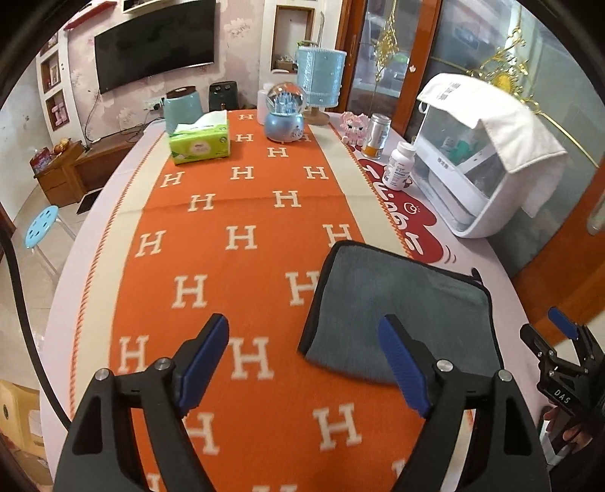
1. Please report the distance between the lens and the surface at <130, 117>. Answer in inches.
55.7 in
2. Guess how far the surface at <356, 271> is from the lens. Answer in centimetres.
30.2 cm
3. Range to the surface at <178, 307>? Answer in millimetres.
257 mm
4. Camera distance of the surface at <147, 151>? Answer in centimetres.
48.4 cm
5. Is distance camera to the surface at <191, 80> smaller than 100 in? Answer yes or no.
yes
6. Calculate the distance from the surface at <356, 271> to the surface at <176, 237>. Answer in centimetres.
27.1 cm
